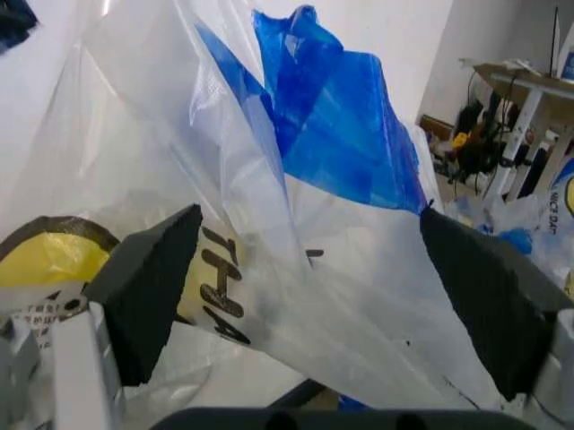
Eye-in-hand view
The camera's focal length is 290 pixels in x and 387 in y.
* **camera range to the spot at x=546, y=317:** 71 mm
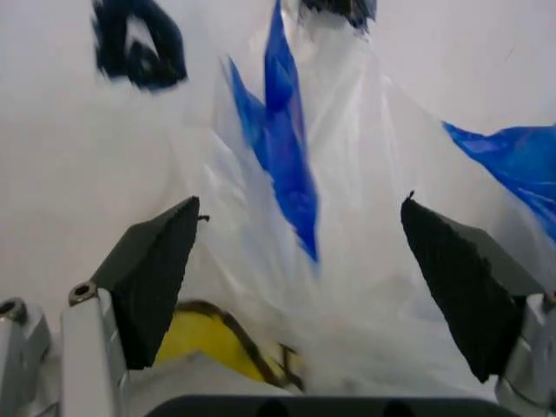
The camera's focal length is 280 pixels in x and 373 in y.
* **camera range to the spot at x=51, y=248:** 231 mm
